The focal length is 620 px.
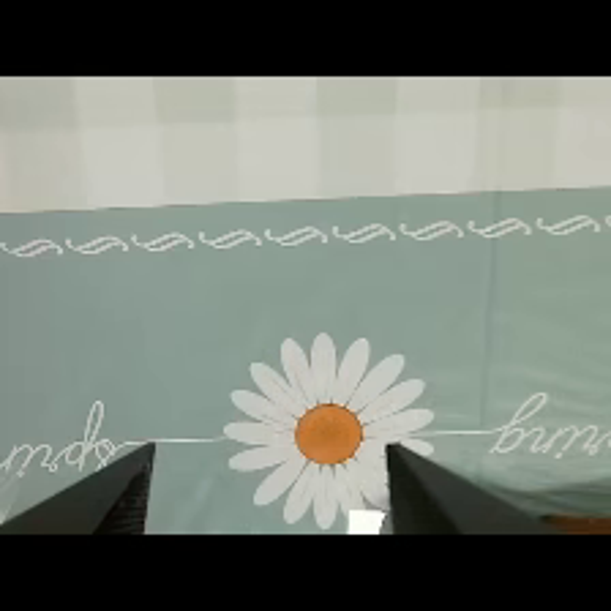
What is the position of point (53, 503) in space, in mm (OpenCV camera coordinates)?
(-50, 38, 146)

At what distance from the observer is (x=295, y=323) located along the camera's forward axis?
35.1 centimetres

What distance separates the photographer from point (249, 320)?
0.35 m

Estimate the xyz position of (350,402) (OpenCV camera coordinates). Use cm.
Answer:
(4.9, 3.6, 36.2)

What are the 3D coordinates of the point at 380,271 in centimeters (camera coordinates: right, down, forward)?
(6.3, -3.8, 34.3)

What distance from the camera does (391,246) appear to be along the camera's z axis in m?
0.34

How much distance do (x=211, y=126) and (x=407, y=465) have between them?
0.713 ft

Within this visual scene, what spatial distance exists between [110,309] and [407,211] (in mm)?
171

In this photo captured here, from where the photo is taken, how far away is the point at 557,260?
342mm

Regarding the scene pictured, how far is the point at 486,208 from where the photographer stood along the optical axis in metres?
0.33

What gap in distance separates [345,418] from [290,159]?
149 mm

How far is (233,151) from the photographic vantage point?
12.83 inches

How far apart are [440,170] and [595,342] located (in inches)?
5.24

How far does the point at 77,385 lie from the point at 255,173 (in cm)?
15.7

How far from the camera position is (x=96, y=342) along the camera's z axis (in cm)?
35.5

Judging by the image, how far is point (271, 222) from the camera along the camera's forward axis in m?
0.34

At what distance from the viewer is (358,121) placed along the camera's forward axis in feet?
1.05

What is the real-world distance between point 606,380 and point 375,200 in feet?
0.56
